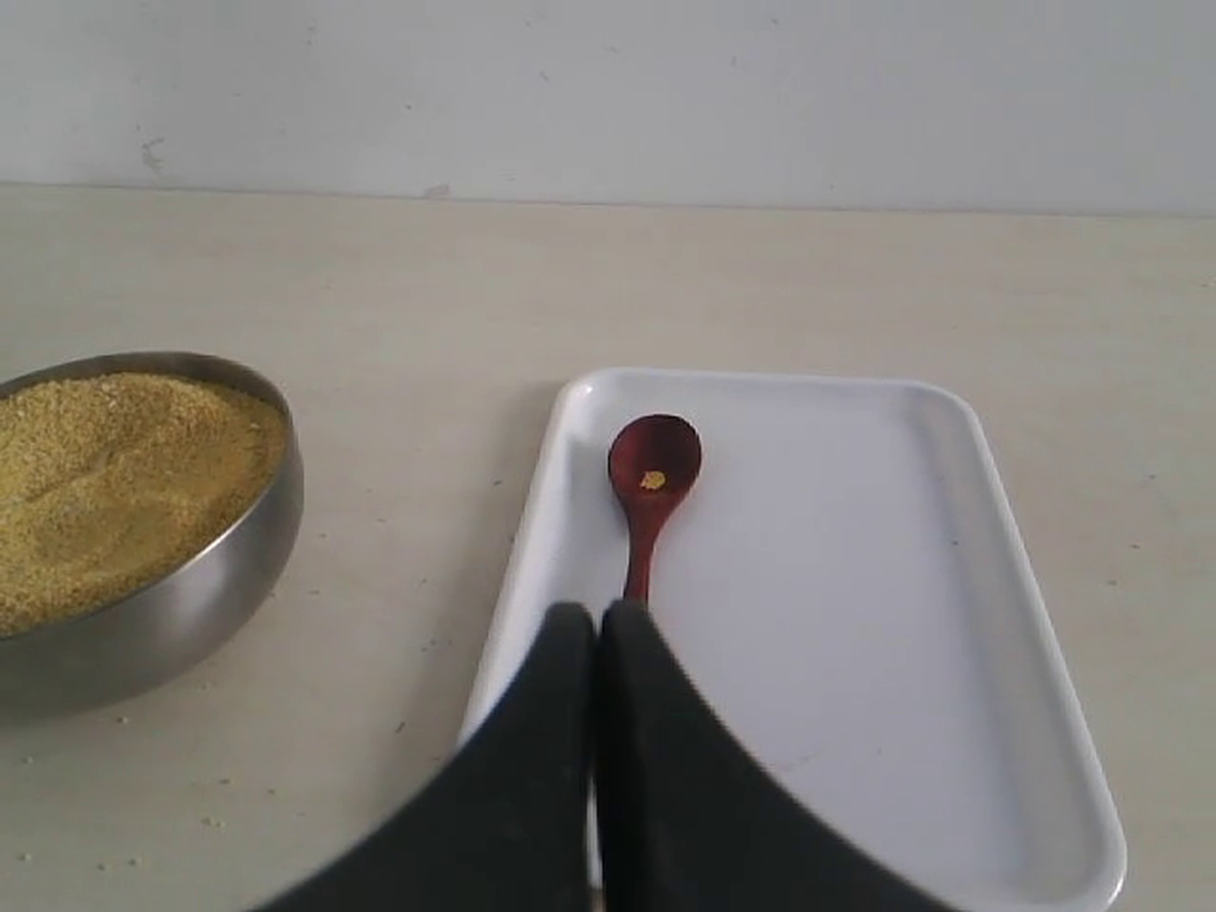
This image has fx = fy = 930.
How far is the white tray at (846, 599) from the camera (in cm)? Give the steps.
Physical size: about 21.1 cm
Edge pixels: (523, 520), (1070, 684)
Size in pixels = sqrt((1070 - 523)^2 + (684 - 520)^2) = 571 px
Distance = focal length * physical size / size in pixels = 930 * 21.1 / 571 = 34.4 cm
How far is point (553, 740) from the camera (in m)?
0.082
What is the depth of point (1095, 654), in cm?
34.0
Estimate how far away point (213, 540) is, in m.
0.292
